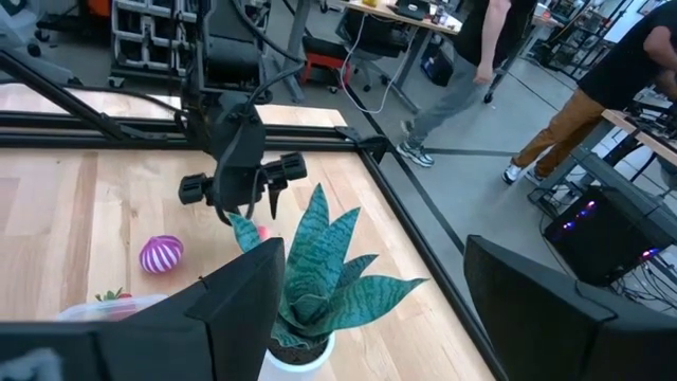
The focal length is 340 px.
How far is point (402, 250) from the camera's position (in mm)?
668

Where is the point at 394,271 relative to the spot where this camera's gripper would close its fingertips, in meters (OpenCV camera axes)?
(0.086, 0.128, 0.514)

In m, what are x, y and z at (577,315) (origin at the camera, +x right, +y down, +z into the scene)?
(0.042, 0.022, 0.060)

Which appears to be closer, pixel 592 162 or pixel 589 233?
pixel 589 233

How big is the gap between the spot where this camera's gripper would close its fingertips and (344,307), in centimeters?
26.2

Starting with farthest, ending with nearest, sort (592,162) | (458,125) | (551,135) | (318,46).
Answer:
(458,125)
(318,46)
(551,135)
(592,162)

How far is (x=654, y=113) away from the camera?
2.176m

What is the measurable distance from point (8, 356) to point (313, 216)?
35.9 cm

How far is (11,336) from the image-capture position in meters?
0.034

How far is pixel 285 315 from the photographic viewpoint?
350 millimetres

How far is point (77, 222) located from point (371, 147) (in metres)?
0.613

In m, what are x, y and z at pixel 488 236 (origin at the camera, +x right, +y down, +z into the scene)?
(0.955, 0.293, 2.212)

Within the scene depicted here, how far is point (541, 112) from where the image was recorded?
14.645 ft

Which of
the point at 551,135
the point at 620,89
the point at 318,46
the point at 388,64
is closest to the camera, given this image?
the point at 620,89

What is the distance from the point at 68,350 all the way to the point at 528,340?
8.1cm

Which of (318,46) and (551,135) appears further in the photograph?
(318,46)

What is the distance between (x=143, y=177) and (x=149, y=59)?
6.368 ft

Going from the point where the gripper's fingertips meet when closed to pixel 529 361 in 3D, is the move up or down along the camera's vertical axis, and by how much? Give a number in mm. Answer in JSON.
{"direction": "down", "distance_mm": 19}

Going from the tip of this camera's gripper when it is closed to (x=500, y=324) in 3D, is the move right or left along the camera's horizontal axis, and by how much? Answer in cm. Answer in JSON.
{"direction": "right", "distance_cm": 2.9}

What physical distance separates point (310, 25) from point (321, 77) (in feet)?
2.449

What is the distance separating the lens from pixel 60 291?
423 mm

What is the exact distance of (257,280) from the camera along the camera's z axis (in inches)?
3.16

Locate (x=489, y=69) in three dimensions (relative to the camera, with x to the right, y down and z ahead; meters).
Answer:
(0.814, -0.672, 1.867)

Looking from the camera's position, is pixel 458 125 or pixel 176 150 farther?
pixel 458 125

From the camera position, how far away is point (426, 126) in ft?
7.913

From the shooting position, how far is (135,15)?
6.717 ft

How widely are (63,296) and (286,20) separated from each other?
3.817m
